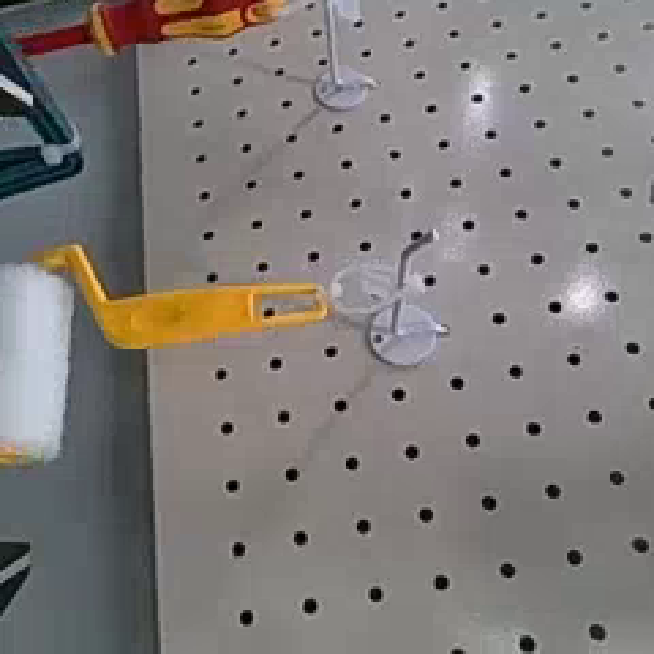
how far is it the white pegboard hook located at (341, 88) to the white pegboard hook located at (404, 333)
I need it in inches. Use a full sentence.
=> Between the white pegboard hook located at (341, 88) and the white pegboard hook located at (404, 333), the distance is 6.8 inches.
